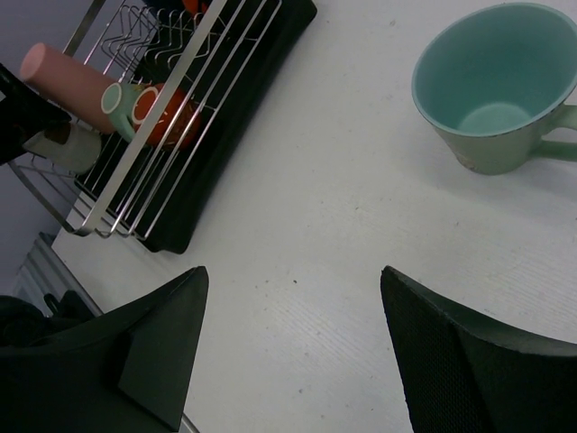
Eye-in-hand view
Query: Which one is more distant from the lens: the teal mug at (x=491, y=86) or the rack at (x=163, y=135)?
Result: The rack
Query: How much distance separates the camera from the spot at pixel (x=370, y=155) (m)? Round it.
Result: 0.40 metres
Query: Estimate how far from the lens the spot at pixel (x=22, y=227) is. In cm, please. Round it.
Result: 68 centimetres
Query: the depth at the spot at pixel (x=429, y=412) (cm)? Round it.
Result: 9 centimetres
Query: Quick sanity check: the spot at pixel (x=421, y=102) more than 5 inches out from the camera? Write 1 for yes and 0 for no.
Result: 1
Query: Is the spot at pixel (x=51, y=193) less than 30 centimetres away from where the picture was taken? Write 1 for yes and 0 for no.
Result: 0
